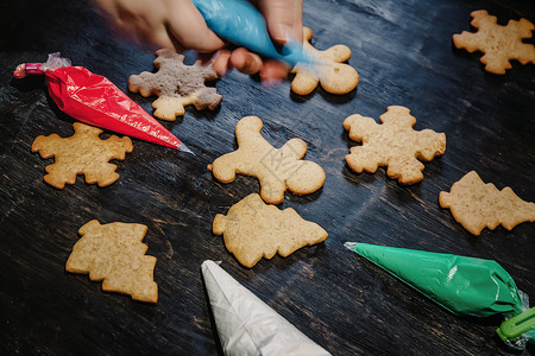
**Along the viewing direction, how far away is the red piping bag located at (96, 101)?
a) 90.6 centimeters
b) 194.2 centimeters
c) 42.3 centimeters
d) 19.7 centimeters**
c) 42.3 centimeters

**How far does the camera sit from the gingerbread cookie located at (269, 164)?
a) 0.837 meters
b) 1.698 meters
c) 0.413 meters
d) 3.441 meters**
c) 0.413 meters

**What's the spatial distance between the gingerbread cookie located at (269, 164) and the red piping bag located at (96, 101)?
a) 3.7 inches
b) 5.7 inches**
b) 5.7 inches

